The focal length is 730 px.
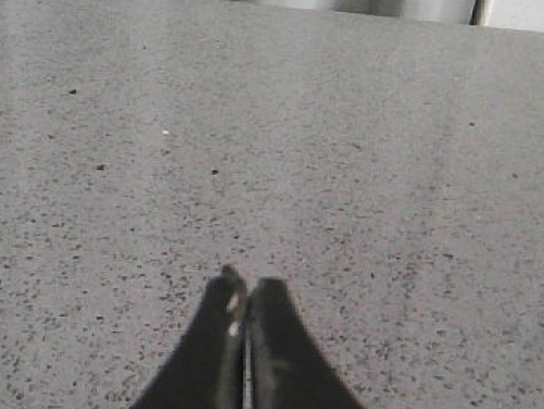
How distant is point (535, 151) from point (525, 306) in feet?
0.492

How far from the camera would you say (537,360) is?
0.972 ft

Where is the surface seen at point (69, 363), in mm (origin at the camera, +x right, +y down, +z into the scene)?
(-73, 56, 268)

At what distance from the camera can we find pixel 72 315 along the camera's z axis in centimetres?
28.8

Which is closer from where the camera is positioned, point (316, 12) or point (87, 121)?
point (87, 121)

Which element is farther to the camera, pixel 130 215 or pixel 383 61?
pixel 383 61

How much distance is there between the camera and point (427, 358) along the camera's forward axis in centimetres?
29.0

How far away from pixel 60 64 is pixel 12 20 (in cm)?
9.0

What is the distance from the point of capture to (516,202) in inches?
15.45

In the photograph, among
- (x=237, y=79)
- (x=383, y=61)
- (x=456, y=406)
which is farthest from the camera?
(x=383, y=61)

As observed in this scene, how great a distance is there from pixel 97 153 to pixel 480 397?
22.4 cm

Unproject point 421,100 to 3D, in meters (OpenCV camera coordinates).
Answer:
(0.100, -0.069, 0.486)

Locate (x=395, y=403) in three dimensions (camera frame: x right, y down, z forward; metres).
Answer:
(0.044, 0.070, 0.271)

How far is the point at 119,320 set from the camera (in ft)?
0.945

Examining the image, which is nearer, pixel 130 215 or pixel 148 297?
pixel 148 297

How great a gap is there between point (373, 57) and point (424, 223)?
21.3 cm

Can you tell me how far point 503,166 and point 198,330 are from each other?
358mm

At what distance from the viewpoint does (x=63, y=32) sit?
523mm

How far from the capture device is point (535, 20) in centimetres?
61.8

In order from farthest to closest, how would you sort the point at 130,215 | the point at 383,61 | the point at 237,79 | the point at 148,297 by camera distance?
the point at 383,61 > the point at 237,79 > the point at 130,215 > the point at 148,297

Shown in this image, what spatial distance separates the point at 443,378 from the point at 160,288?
11.6 centimetres

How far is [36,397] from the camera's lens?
25.4cm

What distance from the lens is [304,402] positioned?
80 millimetres
